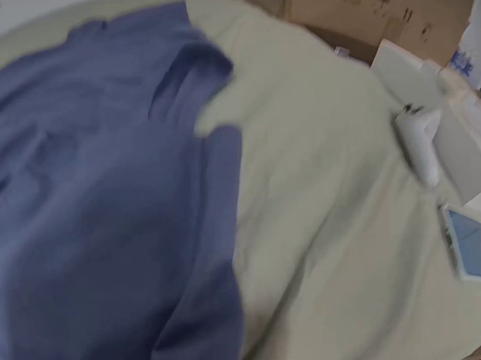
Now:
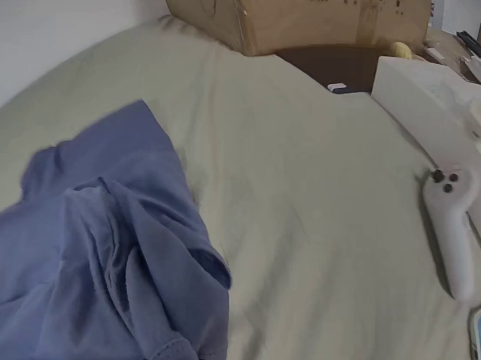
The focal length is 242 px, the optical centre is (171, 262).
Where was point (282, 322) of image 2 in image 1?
[260, 122]
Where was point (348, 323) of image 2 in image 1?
[317, 142]
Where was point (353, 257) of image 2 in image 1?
[324, 114]
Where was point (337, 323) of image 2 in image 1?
[307, 139]
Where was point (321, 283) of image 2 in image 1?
[296, 115]
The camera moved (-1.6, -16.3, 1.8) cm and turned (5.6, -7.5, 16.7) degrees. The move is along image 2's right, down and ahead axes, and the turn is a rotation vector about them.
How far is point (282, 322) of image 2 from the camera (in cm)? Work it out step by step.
Same point in image 1: (260, 122)
Lens distortion: too large to triangulate
Depth by eye ~ 15.8 cm
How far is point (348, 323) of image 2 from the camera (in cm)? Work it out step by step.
Same point in image 1: (317, 142)
Lens distortion: too large to triangulate
Depth by eye ~ 14.1 cm
